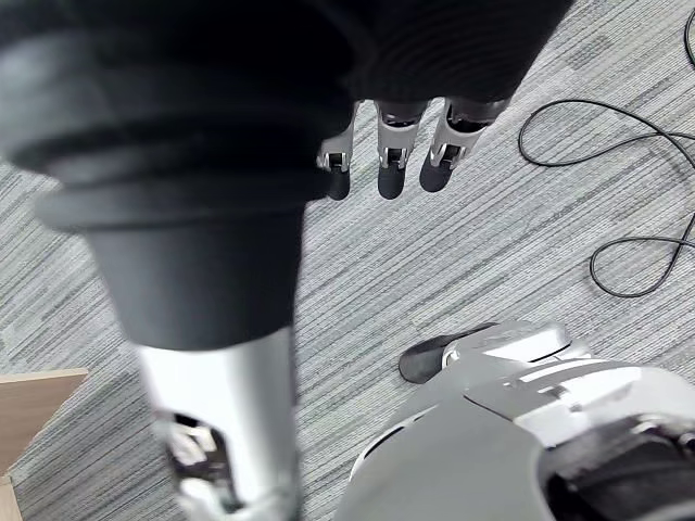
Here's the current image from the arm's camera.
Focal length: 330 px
### What is the range offset of point (407, 446) behind point (273, 367), in centimeters?
Approx. 6.0 cm

### Estimate the camera's range to point (24, 322). Use centimeters.
Approx. 86.9 cm

### Work out how far point (34, 310) is from the camera's viewpoint. Use centimeters.
Approx. 86.4 cm

### Give me the direct distance from point (407, 446) to point (518, 482). Use centimeters.
Approx. 4.0 cm

### In terms of depth, which comes first from the camera: point (344, 241) or point (164, 174)?
Point (164, 174)

### distance camera point (518, 482)
Use centimeters.
Approx. 7.6 cm

### What's the straight distance from point (273, 367) over to point (24, 322), in centimeters?
Approx. 117.9 cm

